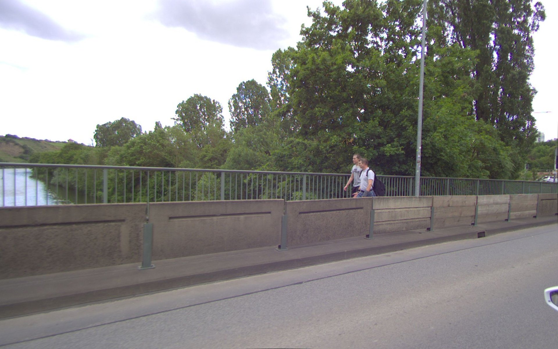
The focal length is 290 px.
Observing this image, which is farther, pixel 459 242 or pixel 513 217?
pixel 513 217

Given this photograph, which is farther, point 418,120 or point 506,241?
point 418,120

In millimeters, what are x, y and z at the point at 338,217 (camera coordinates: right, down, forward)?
(1103, 759, 5542)

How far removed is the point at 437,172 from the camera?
1257cm

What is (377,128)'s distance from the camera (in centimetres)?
1122

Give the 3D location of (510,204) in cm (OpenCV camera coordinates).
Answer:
(755, 86, 941)

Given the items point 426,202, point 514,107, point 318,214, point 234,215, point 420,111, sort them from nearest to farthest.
point 234,215, point 318,214, point 426,202, point 420,111, point 514,107

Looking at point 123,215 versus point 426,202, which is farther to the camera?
point 426,202

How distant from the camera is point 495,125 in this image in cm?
2250

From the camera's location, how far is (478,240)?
6.80 m

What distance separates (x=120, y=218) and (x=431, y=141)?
10.6 m

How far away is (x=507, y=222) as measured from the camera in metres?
8.56

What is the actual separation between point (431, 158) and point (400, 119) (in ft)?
6.61

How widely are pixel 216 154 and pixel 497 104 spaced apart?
32822 millimetres

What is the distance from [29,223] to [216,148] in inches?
1567

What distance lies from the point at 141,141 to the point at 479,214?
66.8 metres

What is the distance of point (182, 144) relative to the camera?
61.6 metres

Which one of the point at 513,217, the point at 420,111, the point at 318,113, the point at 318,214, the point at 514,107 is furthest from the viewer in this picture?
the point at 514,107

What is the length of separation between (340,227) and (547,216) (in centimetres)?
956

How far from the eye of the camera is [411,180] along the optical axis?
11.5 m

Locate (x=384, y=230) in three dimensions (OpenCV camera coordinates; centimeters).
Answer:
(232, 116, 642)

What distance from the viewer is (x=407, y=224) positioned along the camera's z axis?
6.63 meters

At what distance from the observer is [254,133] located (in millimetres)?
51384
